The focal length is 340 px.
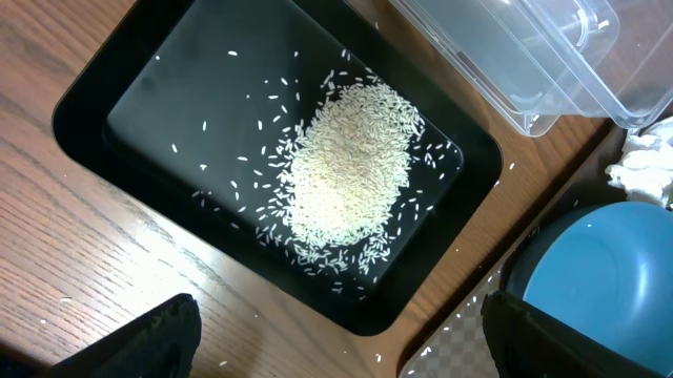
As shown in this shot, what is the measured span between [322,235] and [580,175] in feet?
0.84

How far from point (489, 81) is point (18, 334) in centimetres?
42.1

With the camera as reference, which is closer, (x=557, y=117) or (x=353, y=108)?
(x=353, y=108)

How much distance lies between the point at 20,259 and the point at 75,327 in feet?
0.21

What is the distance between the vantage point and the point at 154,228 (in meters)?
0.26

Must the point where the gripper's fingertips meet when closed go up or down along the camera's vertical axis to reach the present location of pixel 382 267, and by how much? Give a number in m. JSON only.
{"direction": "down", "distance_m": 0.034}

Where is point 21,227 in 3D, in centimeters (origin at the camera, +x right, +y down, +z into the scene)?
(-22.6, 2.7, 24.0)

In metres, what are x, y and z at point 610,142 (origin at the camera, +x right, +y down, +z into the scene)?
(0.260, -0.046, 0.324)

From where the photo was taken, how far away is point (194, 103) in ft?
0.82

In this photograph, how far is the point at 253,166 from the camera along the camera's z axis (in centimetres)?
26.5

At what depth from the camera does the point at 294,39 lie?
0.852 ft

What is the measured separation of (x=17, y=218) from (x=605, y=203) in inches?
19.84

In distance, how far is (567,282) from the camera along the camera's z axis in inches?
13.39

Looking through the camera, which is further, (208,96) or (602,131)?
(602,131)

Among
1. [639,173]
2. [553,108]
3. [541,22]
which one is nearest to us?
[541,22]

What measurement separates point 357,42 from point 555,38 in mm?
131

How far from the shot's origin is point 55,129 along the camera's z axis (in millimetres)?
204

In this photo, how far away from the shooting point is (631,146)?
316 mm

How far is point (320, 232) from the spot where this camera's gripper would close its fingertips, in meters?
0.19

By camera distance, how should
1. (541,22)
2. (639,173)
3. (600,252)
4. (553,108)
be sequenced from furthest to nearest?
(600,252) → (639,173) → (553,108) → (541,22)

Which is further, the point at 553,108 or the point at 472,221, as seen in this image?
the point at 472,221

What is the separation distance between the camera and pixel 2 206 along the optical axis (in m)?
0.24

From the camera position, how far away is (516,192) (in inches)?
12.70

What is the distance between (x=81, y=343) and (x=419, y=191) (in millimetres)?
295

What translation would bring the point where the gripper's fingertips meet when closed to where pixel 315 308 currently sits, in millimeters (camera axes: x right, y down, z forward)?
(-17, 58, 169)

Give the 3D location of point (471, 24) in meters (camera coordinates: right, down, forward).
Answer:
(0.099, -0.124, 0.253)

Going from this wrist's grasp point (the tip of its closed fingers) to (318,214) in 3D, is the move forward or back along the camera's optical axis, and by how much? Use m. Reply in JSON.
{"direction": "forward", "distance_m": 0.186}
